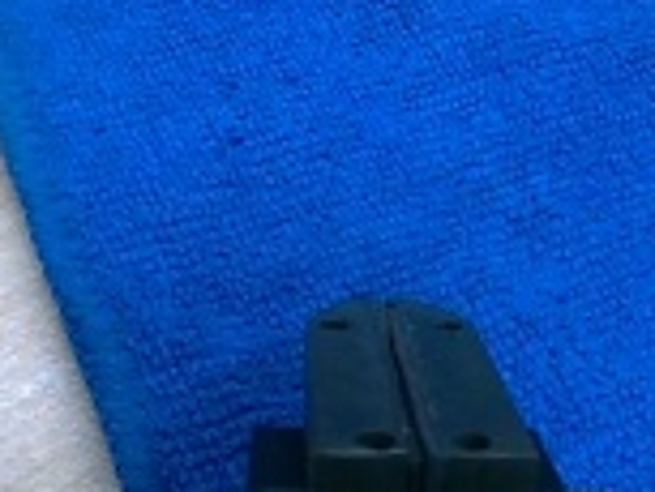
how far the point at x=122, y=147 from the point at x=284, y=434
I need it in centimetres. Roughly 6.1 cm.
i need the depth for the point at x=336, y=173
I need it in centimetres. The point at x=336, y=173 sits about 13.9 cm away.
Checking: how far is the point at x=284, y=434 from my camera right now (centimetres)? I'd say 8.9 cm.
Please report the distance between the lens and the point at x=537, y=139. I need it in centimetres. The point at x=537, y=139 sits about 14.9 cm away.
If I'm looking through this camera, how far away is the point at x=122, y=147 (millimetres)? Maybe 134 mm.
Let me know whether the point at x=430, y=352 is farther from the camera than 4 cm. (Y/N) Y.
